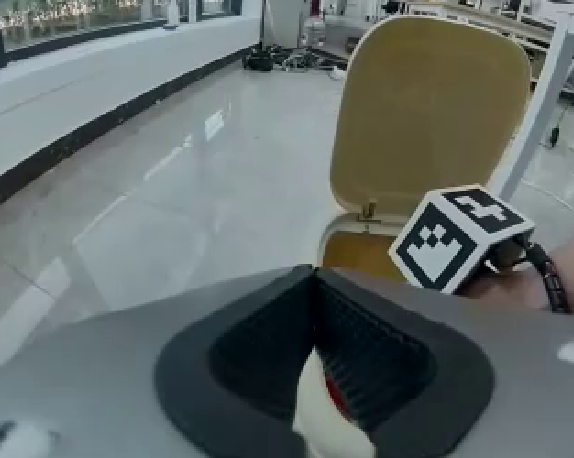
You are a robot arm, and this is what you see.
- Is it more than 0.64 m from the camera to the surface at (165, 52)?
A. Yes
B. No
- A. Yes
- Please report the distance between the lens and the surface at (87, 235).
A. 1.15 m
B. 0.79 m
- B. 0.79 m
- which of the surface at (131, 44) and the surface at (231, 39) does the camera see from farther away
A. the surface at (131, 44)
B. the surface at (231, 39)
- B. the surface at (231, 39)
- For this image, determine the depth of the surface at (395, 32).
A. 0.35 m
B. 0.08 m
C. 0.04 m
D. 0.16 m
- D. 0.16 m
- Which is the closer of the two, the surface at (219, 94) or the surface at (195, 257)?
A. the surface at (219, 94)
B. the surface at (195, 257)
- B. the surface at (195, 257)
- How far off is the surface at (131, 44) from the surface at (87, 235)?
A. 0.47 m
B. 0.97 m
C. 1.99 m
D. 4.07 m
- B. 0.97 m
